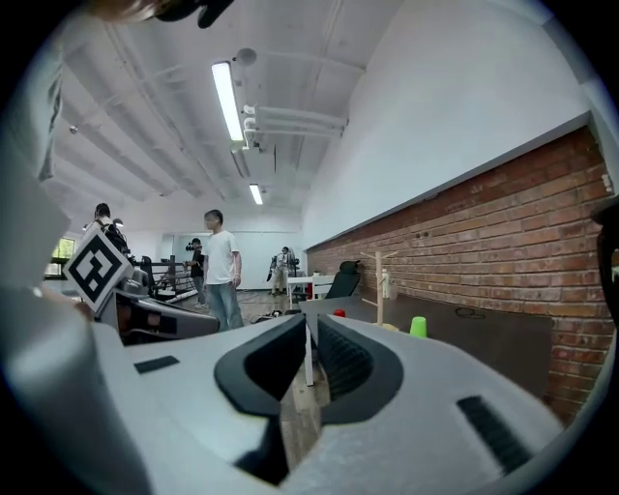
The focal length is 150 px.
Operator: How far away from the viewer does the green cup seen at (x=418, y=328) sit? In cm, please.
Robot: The green cup seen at (x=418, y=328) lies at roughly 41 cm from the camera.
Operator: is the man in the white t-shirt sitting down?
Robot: no, he's standing up.
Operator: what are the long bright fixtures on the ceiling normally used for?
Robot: lighting up the room
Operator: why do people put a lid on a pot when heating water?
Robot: it keeps the heat in so the water boils faster.
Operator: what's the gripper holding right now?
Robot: it isn't holding anything.
